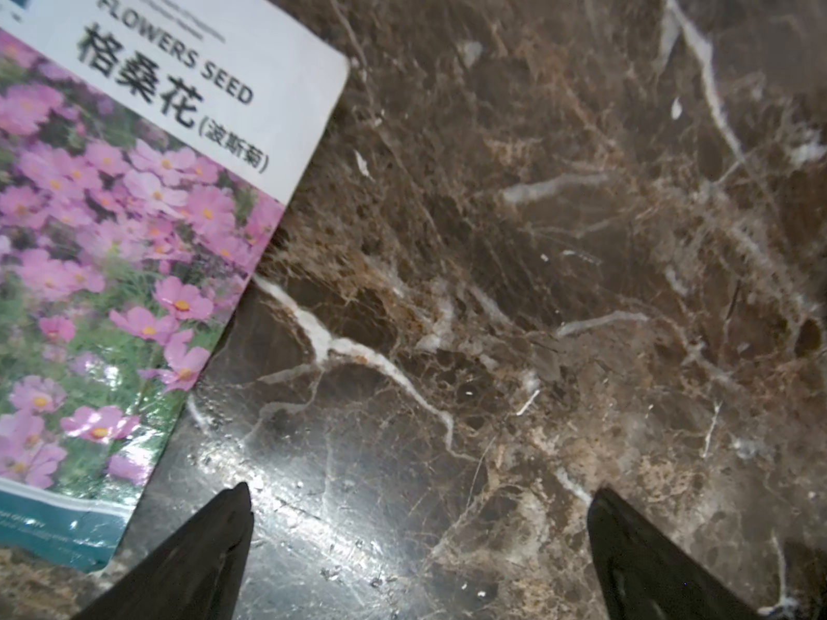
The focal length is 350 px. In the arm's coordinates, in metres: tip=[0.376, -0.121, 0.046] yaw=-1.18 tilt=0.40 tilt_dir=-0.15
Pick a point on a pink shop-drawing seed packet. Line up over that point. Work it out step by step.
Pink shop-drawing seed packet: pixel (123, 126)
Going straight down, the gripper lands at: (395, 444)
Error right in the picture ≈ -0.075 m
Error up in the picture ≈ 0.098 m
Picture right, in the arm's axes = (cos(yaw), sin(yaw)) = (cos(-1.18), sin(-1.18)) = (0.381, -0.925)
Picture up, in the arm's axes = (-sin(yaw), cos(yaw)) = (0.925, 0.381)
Move = error right * picture right + error up * picture up = -0.075 * (0.381, -0.925) + 0.098 * (0.925, 0.381) = (0.062, 0.107) m
New position = tip + move = (0.376, -0.121) + (0.062, 0.107) = (0.438, -0.014) m
Distance to move = sqrt(0.062^2 + 0.107^2) = 0.124 m
Lined up to begin with (within 0.02 m)? 0.124 >= 0.02, so no
